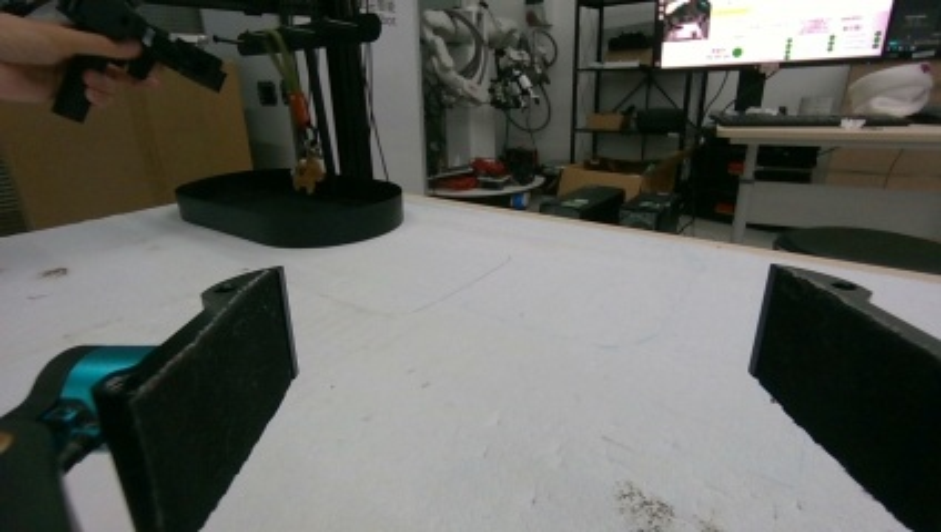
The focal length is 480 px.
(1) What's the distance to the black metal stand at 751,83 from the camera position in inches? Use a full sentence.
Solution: The photo places the black metal stand at 751,83 at a depth of 60.3 in.
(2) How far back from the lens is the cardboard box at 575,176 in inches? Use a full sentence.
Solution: The cardboard box at 575,176 appears at a camera distance of 105.7 in.
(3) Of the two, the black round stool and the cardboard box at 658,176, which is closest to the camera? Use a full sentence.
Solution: The black round stool and the cardboard box at 658,176 differ in depth, and the closer of them is the black round stool.
